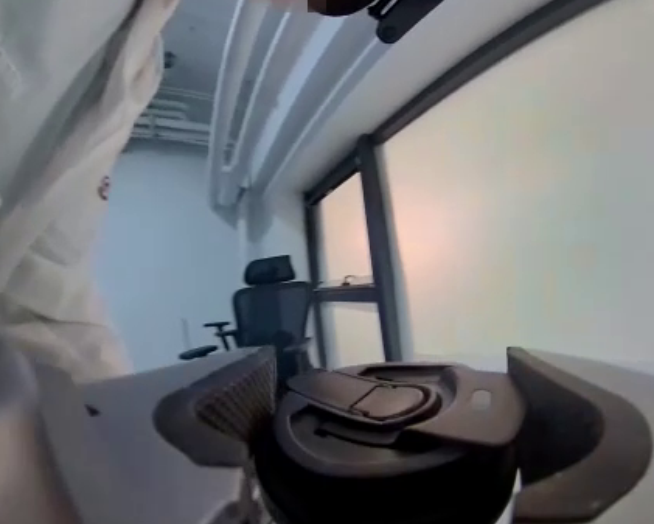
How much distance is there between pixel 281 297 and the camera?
58.53 inches

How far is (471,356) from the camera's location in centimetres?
84.1

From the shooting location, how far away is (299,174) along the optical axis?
5.813ft

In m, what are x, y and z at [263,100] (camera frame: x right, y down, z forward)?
(-0.403, -0.897, 1.182)

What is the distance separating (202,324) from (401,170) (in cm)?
261.3

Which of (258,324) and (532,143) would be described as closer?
(532,143)

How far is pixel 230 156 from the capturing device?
2216mm

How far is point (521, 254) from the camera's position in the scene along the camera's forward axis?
2.082 ft

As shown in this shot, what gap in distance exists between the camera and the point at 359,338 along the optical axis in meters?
1.54

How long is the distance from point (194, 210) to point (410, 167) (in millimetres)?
2546

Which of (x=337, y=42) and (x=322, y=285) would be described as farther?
(x=322, y=285)

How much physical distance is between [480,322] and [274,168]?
195.2 centimetres

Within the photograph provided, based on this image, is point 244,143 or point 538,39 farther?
point 244,143

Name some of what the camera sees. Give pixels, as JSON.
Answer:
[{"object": "lid", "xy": [387, 419]}]

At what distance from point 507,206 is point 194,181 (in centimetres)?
310.7

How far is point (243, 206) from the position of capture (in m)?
2.49

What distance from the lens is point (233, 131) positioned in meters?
2.17

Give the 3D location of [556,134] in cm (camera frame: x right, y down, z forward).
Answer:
(72.3, -40.9, 45.9)
